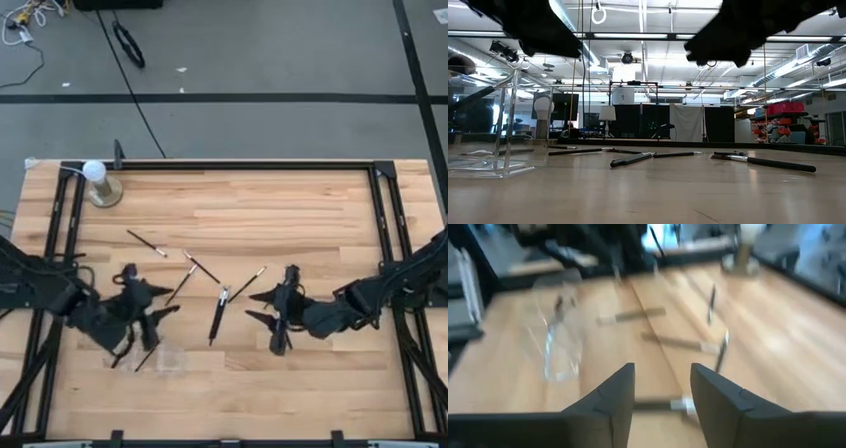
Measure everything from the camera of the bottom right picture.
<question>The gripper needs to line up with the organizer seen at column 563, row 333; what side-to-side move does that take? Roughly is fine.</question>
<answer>7 inches left</answer>
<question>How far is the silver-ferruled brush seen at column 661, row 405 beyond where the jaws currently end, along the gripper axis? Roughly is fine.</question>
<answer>About 5 inches</answer>
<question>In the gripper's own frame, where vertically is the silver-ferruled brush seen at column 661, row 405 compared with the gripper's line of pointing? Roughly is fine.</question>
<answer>5 inches down</answer>
